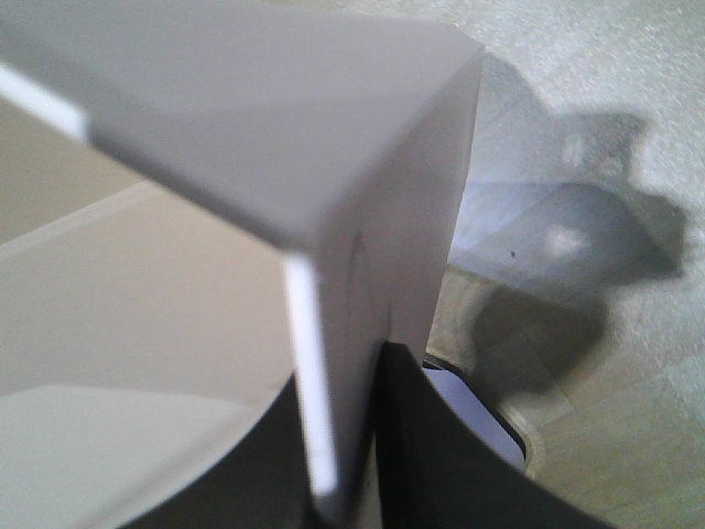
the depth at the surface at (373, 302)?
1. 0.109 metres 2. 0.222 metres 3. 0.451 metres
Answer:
1.
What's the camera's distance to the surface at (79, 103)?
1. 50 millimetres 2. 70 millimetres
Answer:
2.
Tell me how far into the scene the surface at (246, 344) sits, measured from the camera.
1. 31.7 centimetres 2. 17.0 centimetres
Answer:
1.
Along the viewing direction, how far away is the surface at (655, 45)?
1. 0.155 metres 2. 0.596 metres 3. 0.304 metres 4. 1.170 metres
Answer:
2.
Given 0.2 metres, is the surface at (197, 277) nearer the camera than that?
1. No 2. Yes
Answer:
1.
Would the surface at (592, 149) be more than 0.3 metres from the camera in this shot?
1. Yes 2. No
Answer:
1.
